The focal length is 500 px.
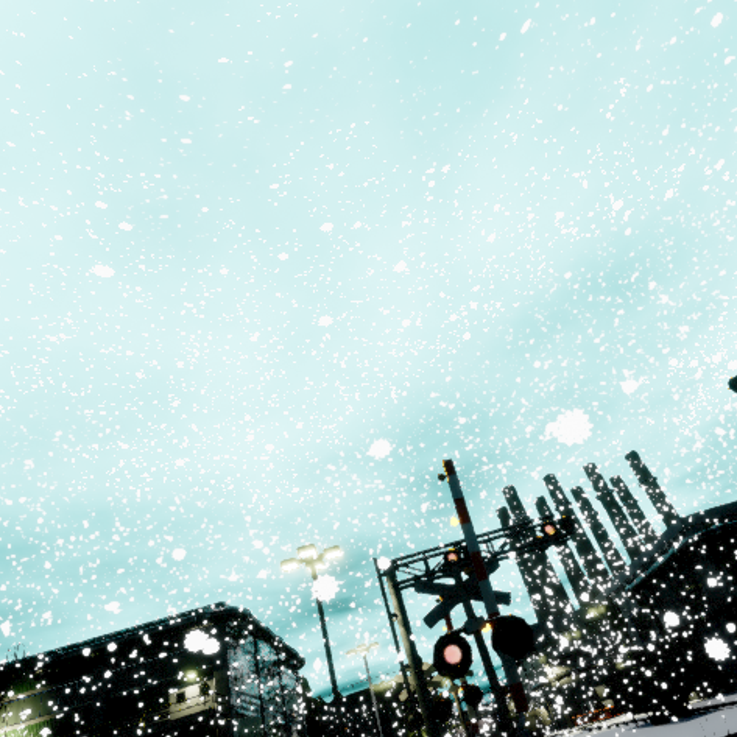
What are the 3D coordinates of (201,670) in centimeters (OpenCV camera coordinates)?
(-1123, 2090, 3241)

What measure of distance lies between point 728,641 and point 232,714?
34.3 m

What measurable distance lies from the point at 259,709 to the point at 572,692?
187ft

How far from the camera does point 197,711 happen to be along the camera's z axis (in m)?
30.8

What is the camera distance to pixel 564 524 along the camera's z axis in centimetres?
1924

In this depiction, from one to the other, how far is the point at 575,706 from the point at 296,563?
7430 centimetres

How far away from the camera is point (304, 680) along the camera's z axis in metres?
69.7

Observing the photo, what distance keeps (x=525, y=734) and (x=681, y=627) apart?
129 feet

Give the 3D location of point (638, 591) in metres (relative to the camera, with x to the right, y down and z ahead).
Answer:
(22.83, 19.19, 38.89)

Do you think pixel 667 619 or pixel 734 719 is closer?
pixel 667 619

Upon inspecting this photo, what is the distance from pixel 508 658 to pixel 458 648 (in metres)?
0.98

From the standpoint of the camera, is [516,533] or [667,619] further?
[516,533]

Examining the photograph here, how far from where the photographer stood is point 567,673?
2773 inches

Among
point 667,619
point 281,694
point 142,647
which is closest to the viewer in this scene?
point 667,619

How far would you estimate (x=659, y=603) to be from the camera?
3826 centimetres

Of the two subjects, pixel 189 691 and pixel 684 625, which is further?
pixel 684 625

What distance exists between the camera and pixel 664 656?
90.8 feet

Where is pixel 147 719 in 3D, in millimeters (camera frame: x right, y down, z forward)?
(-14296, 23127, 30852)

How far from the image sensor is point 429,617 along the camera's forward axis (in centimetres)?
944

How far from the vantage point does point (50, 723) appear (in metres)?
31.3

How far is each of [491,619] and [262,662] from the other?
4023cm

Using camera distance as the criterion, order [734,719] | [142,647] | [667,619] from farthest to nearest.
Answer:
1. [142,647]
2. [734,719]
3. [667,619]

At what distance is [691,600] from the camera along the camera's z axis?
34.8m
